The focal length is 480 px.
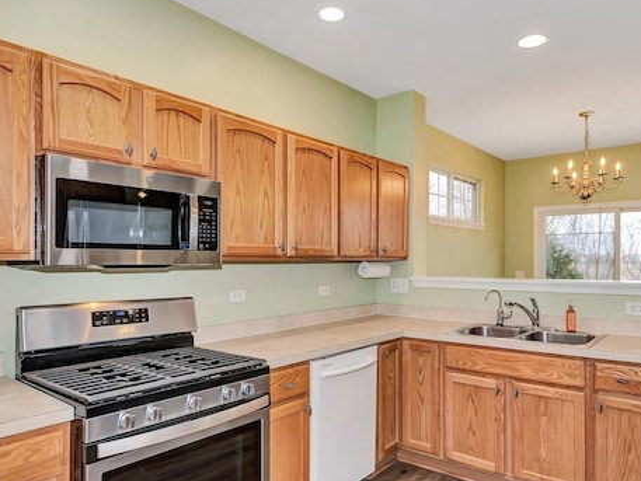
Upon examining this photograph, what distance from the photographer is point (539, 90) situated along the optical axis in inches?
153

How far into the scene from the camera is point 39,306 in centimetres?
209

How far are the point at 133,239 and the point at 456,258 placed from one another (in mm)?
4105

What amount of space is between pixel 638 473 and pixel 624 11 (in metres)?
2.46

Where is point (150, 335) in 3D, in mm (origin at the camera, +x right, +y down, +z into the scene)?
(-828, 469, 2403)

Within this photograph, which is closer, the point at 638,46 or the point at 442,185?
the point at 638,46

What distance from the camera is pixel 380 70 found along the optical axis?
3.57 metres

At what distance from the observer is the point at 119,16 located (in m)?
2.47

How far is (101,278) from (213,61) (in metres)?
1.41

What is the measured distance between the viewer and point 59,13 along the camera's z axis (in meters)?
2.25

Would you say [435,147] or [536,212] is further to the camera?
[536,212]

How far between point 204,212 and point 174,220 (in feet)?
0.48

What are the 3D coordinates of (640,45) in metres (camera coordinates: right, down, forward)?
(2.06, -1.25, 3.03)

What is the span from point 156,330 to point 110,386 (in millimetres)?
672

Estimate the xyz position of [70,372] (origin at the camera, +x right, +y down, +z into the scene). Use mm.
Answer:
(-998, 531, 1982)

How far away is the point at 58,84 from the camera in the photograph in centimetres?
190

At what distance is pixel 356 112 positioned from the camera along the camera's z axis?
396cm

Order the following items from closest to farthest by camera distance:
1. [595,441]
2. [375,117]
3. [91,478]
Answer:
[91,478] → [595,441] → [375,117]

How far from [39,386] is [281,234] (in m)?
1.36

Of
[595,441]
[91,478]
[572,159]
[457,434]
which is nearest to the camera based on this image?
[91,478]

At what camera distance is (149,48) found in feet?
8.48

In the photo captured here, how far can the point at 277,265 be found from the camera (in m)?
3.18

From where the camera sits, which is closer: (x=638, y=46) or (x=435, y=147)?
(x=638, y=46)
